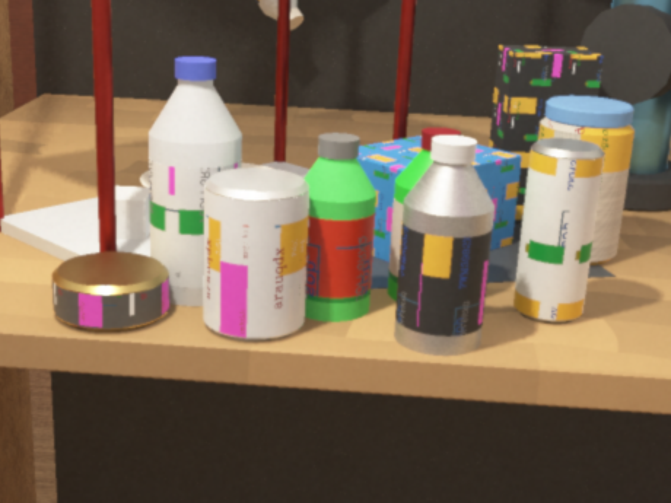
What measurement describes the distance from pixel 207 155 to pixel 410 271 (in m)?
0.172

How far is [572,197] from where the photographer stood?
754mm

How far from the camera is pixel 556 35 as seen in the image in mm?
1513

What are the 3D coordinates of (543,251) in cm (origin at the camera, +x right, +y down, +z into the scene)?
(15.4, 0.0, 77.1)

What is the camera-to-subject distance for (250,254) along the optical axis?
0.706 m

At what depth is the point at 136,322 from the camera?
0.734m

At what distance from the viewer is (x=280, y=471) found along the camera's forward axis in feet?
5.799

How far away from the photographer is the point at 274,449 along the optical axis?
5.757 ft

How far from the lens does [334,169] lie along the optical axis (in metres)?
0.749

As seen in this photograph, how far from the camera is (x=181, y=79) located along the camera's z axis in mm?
756

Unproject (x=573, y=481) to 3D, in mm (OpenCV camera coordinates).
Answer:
(400, 387, 1743)

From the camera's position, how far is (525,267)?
0.786 m

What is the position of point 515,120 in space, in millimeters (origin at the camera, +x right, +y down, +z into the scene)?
(173, -126, 1002)
